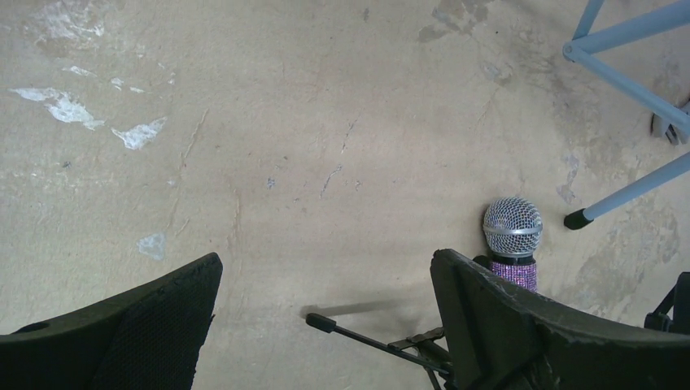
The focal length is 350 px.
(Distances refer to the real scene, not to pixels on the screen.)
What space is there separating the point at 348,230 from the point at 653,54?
512 mm

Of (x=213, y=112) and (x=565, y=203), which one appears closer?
(x=213, y=112)

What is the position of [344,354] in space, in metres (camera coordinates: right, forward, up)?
(-0.005, 0.284, -0.128)

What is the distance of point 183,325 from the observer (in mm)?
110

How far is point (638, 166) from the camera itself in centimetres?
46.9

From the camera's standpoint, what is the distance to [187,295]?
0.372ft

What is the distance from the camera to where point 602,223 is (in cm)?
43.7

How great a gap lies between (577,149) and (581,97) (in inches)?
2.44

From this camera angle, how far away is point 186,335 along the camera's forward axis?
0.11 m

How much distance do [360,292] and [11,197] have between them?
23.2cm

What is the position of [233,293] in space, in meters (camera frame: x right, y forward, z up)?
(-0.082, 0.244, -0.067)

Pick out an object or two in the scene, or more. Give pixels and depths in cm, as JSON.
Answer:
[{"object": "tripod leg", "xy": [366, 340], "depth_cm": 28.3}]

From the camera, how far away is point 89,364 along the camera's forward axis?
6.9 centimetres

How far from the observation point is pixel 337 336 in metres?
0.28

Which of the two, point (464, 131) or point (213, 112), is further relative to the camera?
point (464, 131)

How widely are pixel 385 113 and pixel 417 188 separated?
7.2 centimetres

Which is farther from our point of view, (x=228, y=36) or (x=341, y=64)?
(x=341, y=64)

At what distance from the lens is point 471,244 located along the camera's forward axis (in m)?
0.34
